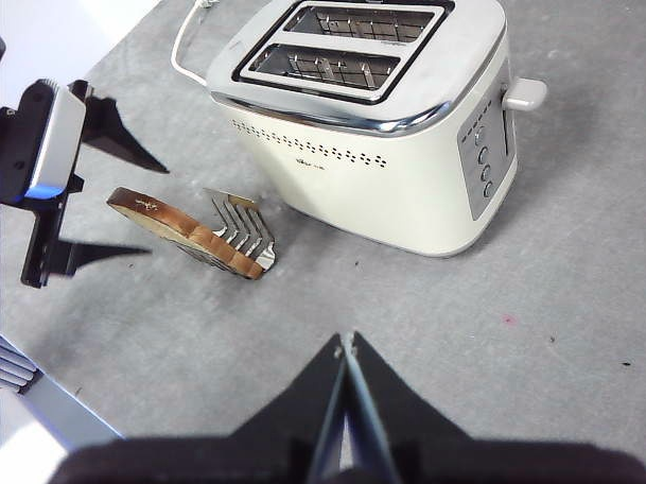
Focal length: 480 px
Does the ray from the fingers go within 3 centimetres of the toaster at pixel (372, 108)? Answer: No.
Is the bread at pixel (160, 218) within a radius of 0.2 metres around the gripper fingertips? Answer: No.
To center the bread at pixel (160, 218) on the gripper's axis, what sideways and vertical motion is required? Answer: 15.9 centimetres left, then 4.8 centimetres down.
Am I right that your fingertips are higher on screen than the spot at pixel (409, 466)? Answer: Yes.
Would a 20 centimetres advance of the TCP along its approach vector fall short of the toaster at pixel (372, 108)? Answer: Yes.
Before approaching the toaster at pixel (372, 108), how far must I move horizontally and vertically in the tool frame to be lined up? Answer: 1.7 centimetres right, then 4.6 centimetres up.
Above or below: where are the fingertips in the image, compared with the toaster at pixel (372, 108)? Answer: Below.
